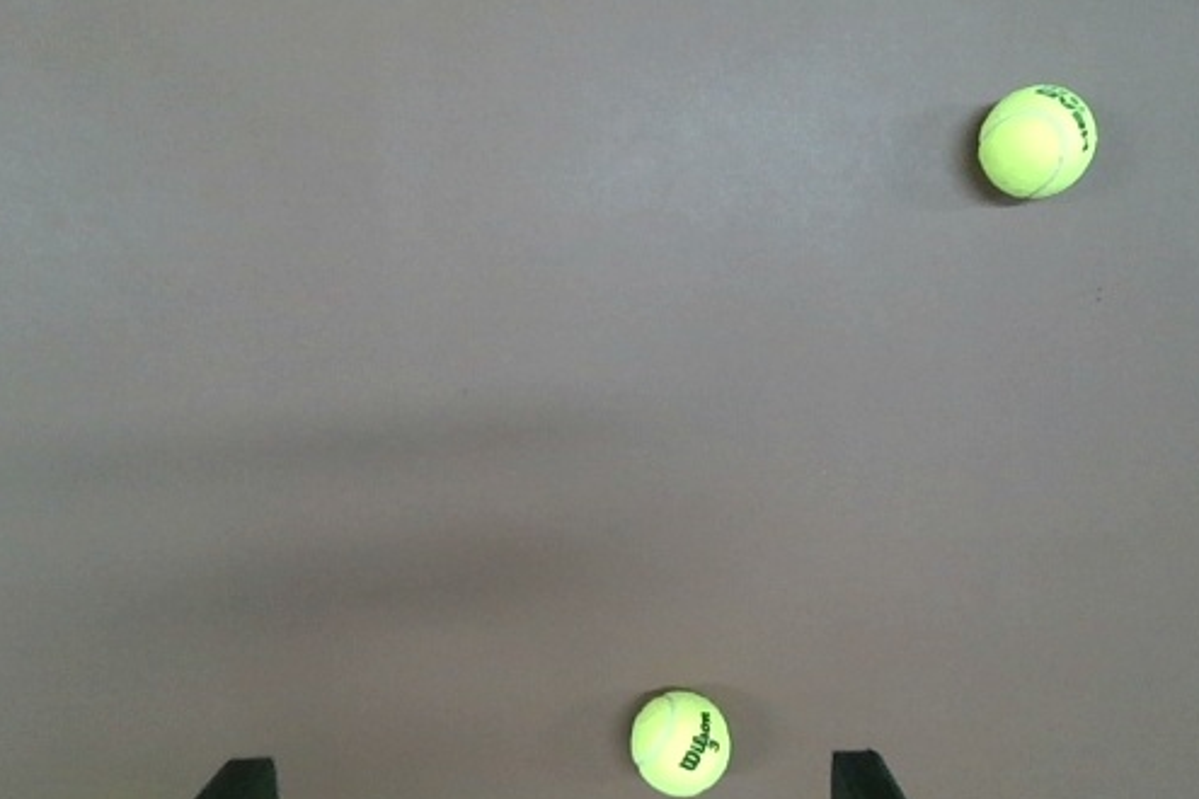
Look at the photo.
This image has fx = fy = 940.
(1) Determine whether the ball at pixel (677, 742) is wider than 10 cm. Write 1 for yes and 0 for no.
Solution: 0
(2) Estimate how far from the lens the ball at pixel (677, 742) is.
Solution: 62.0 cm
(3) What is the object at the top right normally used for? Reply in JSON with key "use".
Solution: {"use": "playing tennis"}
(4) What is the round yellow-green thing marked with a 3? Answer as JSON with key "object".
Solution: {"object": "tennis ball"}
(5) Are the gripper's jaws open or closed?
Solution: The gripper's jaws are open.
